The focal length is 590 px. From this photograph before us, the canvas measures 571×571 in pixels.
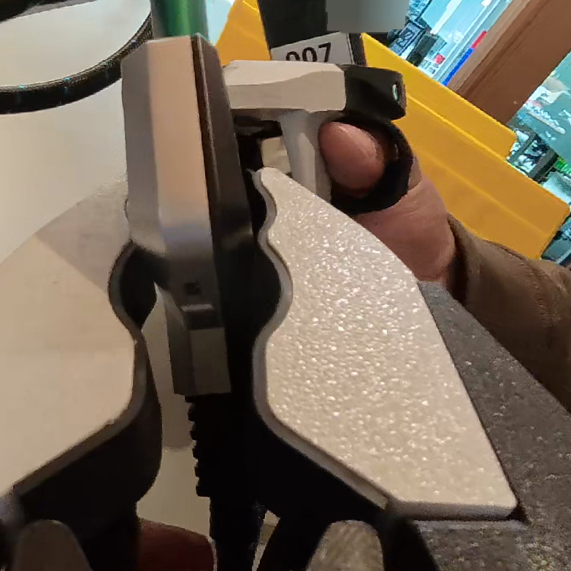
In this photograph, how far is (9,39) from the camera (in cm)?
36.9

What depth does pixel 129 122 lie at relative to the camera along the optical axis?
0.307 ft

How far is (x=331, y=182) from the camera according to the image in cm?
21.1

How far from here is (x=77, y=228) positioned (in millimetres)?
101

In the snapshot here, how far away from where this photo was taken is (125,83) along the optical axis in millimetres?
95
